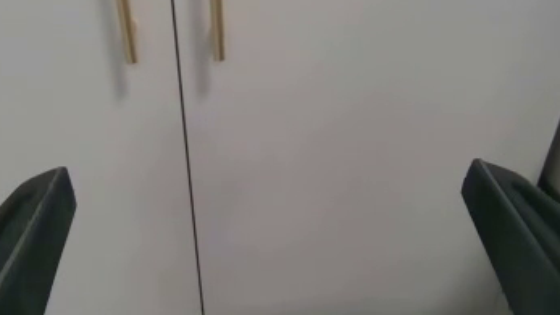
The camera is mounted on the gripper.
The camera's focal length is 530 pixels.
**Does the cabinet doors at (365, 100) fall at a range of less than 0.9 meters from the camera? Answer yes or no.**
yes

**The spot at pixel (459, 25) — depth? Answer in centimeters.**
52.7 centimeters

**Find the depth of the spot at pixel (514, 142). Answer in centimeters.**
60.7 centimeters

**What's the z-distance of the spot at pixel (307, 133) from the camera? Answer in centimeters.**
56.4 centimeters

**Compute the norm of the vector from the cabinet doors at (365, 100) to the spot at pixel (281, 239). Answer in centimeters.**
19.6 centimeters

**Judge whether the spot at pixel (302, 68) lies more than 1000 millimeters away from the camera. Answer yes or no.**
no

